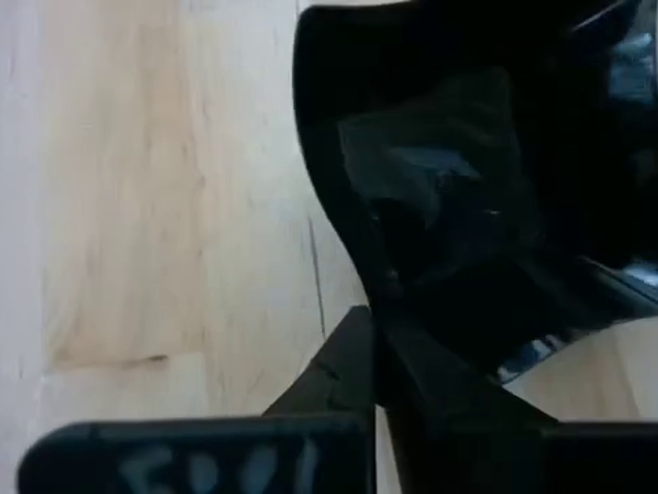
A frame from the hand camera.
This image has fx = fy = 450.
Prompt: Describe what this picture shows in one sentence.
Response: A close, slightly blurry view of a glossy black dish-like object with curved edges on a pale wooden surface, with dark gripper fingers at the bottom.

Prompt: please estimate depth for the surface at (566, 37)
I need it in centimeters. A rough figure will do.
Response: It's roughly 11 centimetres from the lens.

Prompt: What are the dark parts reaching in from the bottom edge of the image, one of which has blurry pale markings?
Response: The gripper's fingers

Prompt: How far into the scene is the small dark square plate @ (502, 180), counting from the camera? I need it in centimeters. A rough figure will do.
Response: Maybe 11 centimetres.

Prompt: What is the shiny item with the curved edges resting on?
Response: It is on a light wooden surface.

